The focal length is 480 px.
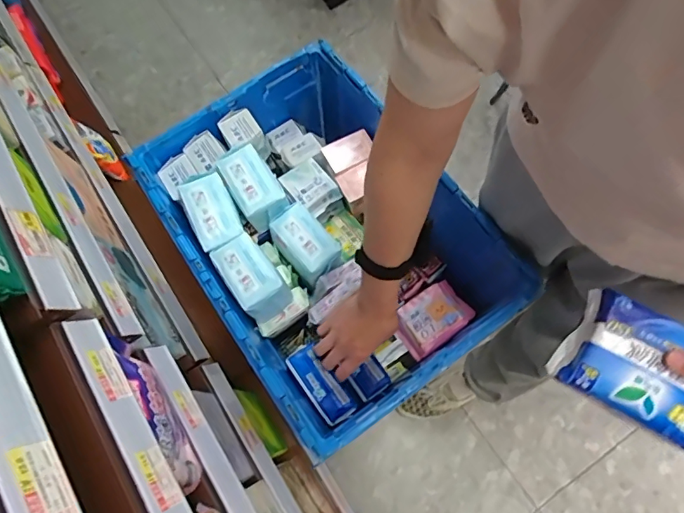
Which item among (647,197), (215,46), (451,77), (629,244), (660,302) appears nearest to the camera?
(451,77)

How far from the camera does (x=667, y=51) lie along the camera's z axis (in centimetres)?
26.2

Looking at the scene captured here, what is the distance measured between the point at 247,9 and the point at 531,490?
68.95 inches

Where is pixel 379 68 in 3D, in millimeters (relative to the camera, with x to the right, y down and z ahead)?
(130, -659, 1689)

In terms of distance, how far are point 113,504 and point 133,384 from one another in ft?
0.418

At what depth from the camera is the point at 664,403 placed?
0.421m

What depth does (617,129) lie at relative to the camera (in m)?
0.341

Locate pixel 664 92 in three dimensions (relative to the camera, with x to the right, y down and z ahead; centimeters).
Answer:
(19.0, -9.7, 28.4)

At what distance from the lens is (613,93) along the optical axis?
0.312 metres

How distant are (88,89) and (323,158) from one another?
117.9cm

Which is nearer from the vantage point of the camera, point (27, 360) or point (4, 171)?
point (27, 360)

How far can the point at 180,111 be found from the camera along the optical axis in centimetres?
187.6

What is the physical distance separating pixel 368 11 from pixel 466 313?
1.384m

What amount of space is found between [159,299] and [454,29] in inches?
34.08

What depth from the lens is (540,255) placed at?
672 millimetres

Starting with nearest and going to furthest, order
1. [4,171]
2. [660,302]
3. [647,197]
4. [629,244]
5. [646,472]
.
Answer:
[647,197] → [629,244] → [660,302] → [4,171] → [646,472]

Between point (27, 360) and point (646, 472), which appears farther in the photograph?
point (646, 472)

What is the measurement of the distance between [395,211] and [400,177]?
0.047 meters

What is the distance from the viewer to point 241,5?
64.81 inches

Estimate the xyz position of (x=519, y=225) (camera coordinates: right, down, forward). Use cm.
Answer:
(23.8, -4.1, 64.3)

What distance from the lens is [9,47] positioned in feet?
3.926

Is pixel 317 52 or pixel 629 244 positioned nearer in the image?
pixel 629 244

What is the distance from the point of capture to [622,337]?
0.439 metres
